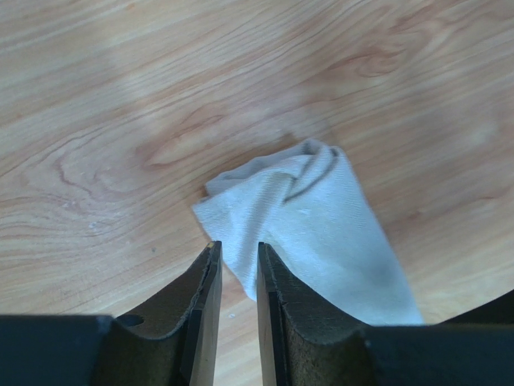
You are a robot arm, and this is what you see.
Whether the cloth located at (285, 201) is to the gripper's right.
A: No
B: Yes
B: Yes
Robot, how far forward along the approach axis is the cloth located at (285, 201) from your fingertips?
A: 488 mm
B: 232 mm
C: 110 mm
D: 53 mm
D: 53 mm
